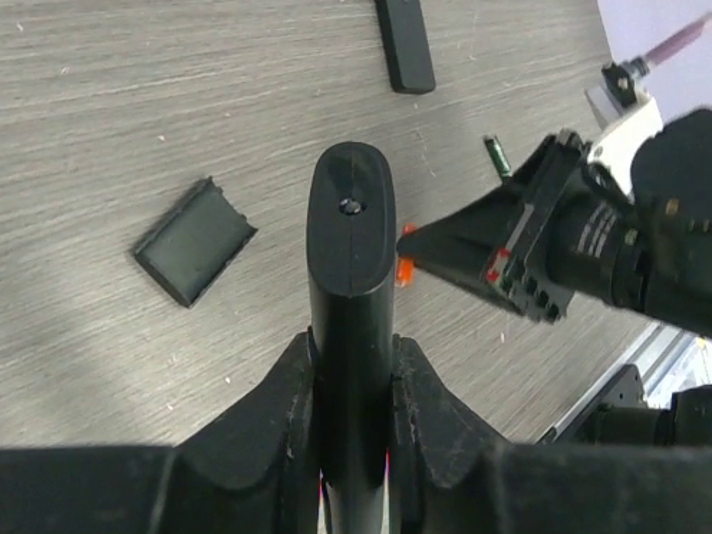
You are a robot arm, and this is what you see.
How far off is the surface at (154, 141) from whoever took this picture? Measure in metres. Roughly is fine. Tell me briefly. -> Roughly 0.32 m.
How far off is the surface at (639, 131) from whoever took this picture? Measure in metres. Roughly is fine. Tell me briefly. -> Roughly 0.36 m.
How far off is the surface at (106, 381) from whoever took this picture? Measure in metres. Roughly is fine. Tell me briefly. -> Roughly 0.29 m.
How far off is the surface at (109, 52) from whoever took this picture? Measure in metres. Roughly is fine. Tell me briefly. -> Roughly 0.31 m.
